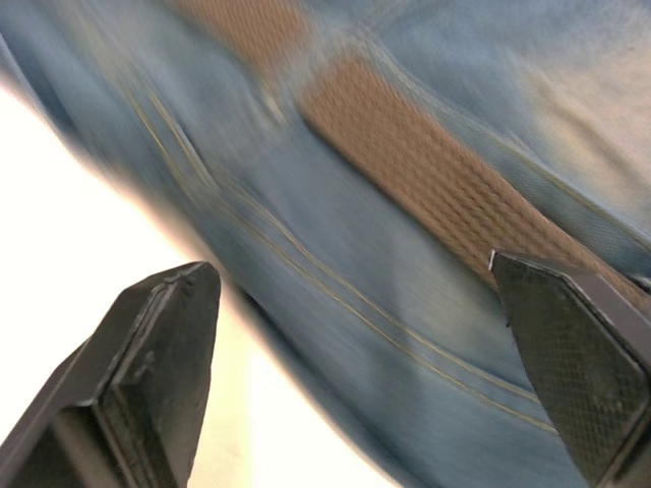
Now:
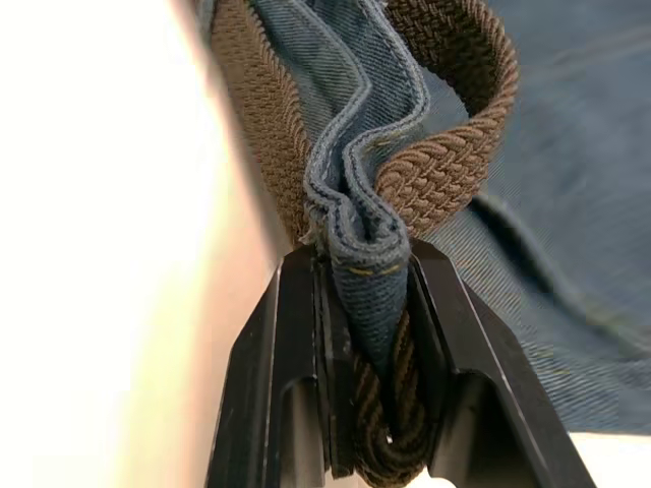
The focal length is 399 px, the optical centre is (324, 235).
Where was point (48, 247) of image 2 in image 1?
out of view
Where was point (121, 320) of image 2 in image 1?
out of view
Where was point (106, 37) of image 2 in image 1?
out of view
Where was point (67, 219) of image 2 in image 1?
out of view
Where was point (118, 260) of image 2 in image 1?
out of view
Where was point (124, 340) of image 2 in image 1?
out of view
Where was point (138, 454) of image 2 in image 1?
out of view
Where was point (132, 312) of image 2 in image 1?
out of view
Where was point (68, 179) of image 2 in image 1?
out of view
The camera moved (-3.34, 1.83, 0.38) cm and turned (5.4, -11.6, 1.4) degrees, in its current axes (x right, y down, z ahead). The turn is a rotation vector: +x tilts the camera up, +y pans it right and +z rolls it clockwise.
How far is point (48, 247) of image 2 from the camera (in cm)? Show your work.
Same point in image 1: out of view, so can't triangulate
Estimated depth ≈ 16.3 cm
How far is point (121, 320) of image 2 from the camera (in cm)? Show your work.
Same point in image 1: out of view, so can't triangulate
Estimated depth ≈ 14.8 cm
